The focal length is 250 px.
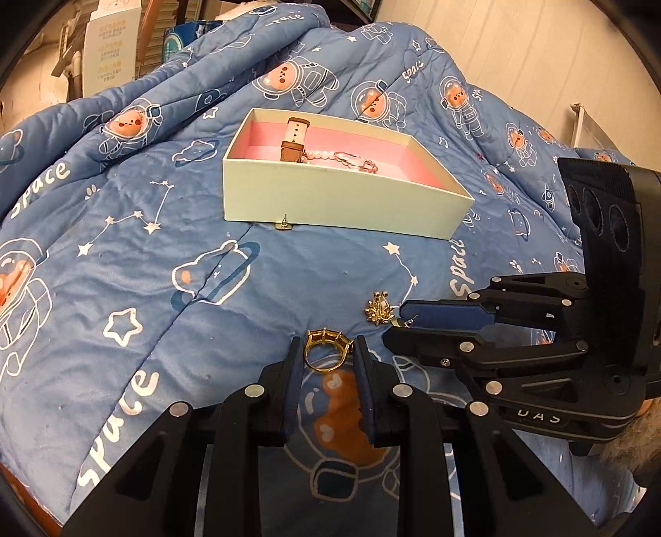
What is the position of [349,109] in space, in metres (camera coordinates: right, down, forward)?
(0.029, -0.244, 0.307)

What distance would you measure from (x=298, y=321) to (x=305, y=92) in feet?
1.00

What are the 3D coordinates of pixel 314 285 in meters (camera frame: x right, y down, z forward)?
(-0.009, 0.004, 0.149)

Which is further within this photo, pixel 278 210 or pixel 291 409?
pixel 278 210

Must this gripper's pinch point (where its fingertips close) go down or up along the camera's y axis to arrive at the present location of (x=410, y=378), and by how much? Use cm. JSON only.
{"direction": "down", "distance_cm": 1.8}

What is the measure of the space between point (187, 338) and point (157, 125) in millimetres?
247

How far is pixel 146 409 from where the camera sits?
0.247 feet

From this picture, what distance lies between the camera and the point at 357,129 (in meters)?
0.26

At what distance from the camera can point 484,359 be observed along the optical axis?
0.09m

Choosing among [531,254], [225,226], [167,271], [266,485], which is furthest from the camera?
[531,254]

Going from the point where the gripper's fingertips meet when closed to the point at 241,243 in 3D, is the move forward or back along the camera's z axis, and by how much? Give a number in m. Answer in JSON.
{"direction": "forward", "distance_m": 0.027}

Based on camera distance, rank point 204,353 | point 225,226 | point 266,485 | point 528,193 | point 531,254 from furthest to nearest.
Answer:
1. point 528,193
2. point 531,254
3. point 225,226
4. point 204,353
5. point 266,485

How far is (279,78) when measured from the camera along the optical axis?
0.24m

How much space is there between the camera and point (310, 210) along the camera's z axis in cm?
17.6

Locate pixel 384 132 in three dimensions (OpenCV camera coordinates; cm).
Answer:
(6.7, -17.9, 27.0)

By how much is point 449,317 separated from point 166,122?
1.070 feet

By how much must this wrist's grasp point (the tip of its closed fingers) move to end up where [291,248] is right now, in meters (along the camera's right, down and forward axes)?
(-0.025, -0.055, 0.035)

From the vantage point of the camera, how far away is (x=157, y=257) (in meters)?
0.13

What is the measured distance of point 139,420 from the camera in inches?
2.78

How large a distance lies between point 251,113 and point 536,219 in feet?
1.49

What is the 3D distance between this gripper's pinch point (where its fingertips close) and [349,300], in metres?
0.03

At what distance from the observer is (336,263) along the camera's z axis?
0.17m

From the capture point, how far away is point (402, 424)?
0.222 ft

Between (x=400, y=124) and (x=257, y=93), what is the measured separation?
0.23 meters

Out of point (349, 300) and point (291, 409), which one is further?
point (349, 300)

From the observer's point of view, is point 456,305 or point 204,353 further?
point 456,305

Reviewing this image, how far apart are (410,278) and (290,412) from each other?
0.13 meters
